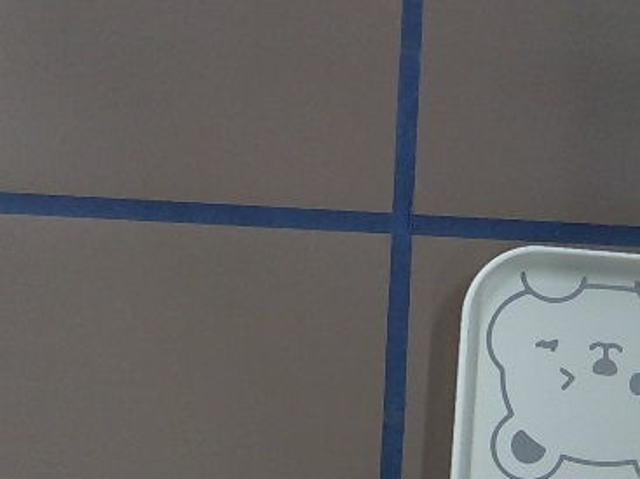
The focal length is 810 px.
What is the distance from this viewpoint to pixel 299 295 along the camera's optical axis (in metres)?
0.379

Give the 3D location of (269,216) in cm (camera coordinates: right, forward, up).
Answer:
(-2.4, 38.3, 1.0)

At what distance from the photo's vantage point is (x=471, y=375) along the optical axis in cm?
37.6

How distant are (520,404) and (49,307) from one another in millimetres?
224

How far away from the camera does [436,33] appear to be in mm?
397

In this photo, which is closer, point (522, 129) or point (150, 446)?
point (150, 446)

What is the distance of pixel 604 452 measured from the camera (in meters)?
0.376

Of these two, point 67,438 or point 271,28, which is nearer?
point 67,438

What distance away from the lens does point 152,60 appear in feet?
1.276

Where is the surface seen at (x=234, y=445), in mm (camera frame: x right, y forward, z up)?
(-40, 369, -95)

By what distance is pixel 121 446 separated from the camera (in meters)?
0.367

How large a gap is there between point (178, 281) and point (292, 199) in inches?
2.58

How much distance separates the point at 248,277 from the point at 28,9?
16.3 cm

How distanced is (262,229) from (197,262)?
0.034m

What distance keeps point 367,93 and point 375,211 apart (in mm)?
56

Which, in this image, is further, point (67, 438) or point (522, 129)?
point (522, 129)

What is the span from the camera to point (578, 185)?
15.42 inches

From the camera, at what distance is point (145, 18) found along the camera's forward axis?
39.1 centimetres

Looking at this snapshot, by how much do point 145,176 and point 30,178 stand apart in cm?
5.3

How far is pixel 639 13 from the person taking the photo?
1.322 feet

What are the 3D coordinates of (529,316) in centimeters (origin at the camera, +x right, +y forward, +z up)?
(9.8, 38.2, -3.6)
